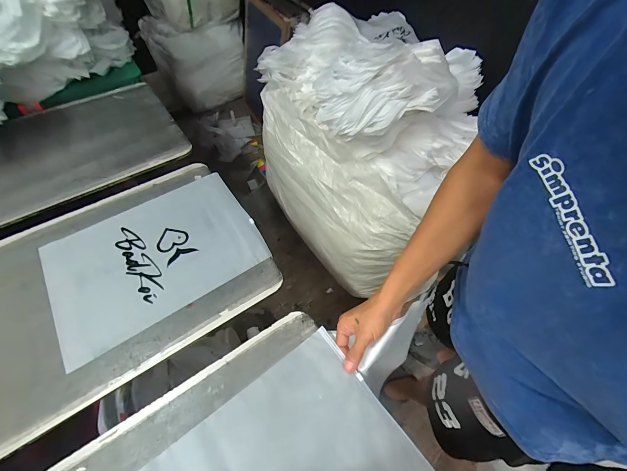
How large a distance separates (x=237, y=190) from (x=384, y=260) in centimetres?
102.5

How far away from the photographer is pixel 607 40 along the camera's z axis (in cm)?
18.7

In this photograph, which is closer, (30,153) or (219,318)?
(219,318)

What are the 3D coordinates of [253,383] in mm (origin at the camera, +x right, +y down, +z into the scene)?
(-92, 227, 450)

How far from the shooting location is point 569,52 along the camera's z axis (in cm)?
21.4

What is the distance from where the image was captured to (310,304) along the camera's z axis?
139.9cm

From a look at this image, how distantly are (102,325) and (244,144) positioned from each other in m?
1.698

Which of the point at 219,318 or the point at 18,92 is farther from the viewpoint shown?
the point at 18,92

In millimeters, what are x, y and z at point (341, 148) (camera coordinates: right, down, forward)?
(91, -284, 955)

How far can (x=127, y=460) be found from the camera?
1.293 ft

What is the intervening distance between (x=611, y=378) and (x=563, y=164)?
0.156 m

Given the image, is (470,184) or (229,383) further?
(229,383)

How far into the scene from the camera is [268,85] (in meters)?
1.185

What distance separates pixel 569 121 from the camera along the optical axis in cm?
21.2

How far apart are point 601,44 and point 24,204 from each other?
0.959 meters

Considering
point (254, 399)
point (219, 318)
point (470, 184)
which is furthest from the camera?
point (219, 318)

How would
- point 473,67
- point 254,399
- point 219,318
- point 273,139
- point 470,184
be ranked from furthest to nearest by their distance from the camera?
point 273,139
point 473,67
point 219,318
point 254,399
point 470,184

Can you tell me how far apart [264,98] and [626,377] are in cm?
125.8

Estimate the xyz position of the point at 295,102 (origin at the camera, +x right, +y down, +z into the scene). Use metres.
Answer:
(-0.067, -0.487, 1.069)

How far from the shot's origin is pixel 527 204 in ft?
0.877

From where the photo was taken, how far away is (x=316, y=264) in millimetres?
1500

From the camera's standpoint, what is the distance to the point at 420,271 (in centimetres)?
44.3

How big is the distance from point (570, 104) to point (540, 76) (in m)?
0.049
